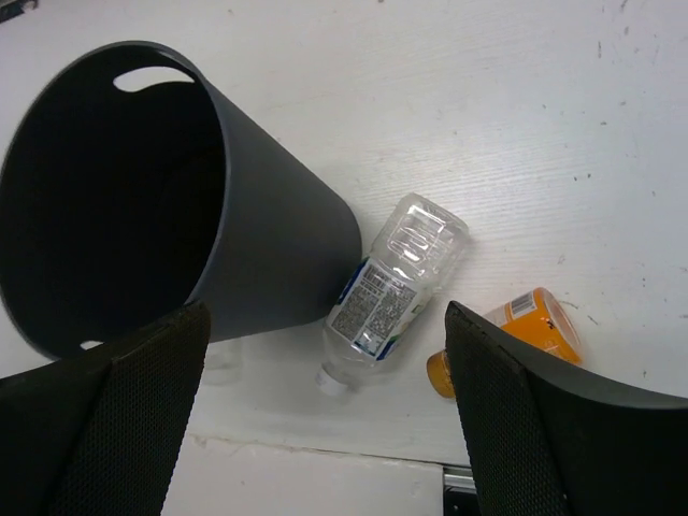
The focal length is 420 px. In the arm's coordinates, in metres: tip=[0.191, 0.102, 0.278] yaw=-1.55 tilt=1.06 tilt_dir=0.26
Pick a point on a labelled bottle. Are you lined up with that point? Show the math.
Labelled bottle: at (416, 249)
Where the gripper would land if lowered straight down: (447, 315)
Gap right in the image ≈ -0.016 m
Gap up in the image ≈ 0.054 m
Image right, in the arm's axes = (cos(yaw), sin(yaw)) = (cos(-1.55), sin(-1.55)) = (0.021, -1.000)
Image up, in the arm's axes = (-sin(yaw), cos(yaw)) = (1.000, 0.021)
Move = gap right × image right + gap up × image up = -0.016 × (0.021, -1.000) + 0.054 × (1.000, 0.021) = (0.054, 0.017) m
Target = tip + move = (0.191, 0.102) + (0.054, 0.017) = (0.245, 0.119) m
Length of the move = √(0.054² + 0.017²) = 0.057 m
Lined up (within 0.02 m)? 0.057 ≥ 0.02, so no
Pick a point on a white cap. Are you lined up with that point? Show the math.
White cap: at (333, 387)
Where the gripper would land if lowered straight down: (447, 315)
Gap right in the image ≈ -0.097 m
Gap up in the image ≈ -0.067 m
Image right, in the arm's axes = (cos(yaw), sin(yaw)) = (cos(-1.55), sin(-1.55)) = (0.021, -1.000)
Image up, in the arm's axes = (-sin(yaw), cos(yaw)) = (1.000, 0.021)
Move = gap right × image right + gap up × image up = -0.097 × (0.021, -1.000) + (-0.067) × (1.000, 0.021) = (-0.069, 0.096) m
Target = tip + move = (0.191, 0.102) + (-0.069, 0.096) = (0.122, 0.198) m
Length of the move = √((-0.069)² + 0.096²) = 0.118 m
Lined up (within 0.02 m)? 0.118 ≥ 0.02, so no
